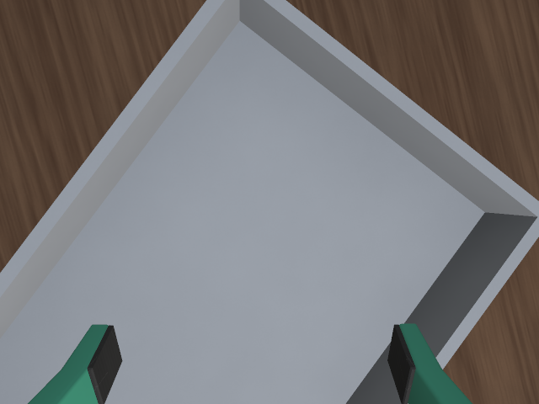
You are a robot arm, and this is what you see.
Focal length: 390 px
Is the fingertip distance to the tray @ (262, 228) shorter than 200 mm?

Yep.

fingertips—pixel (339, 166) distance? A rough figure will do.

103 mm.

In the gripper's own coordinates, how far up or down is pixel (215, 136) from its approach axis? A rough figure will do.

53 mm up.

Need depth of pixel (215, 136) from the camera. A rough figure will do.

202 mm.

How far ahead of the fingertips is pixel (54, 162), measured along the gripper's pointing direction? A rough figure will do.

79 mm.

What left-right shift would put the TCP in line with pixel (54, 162)? A rough figure will do.

105 mm to the left.

Am I supposed to move up or down in my camera frame to point at pixel (54, 162)?

Up.

how much to nudge the hand left or right for pixel (215, 136)
A rough figure will do.

23 mm to the left.

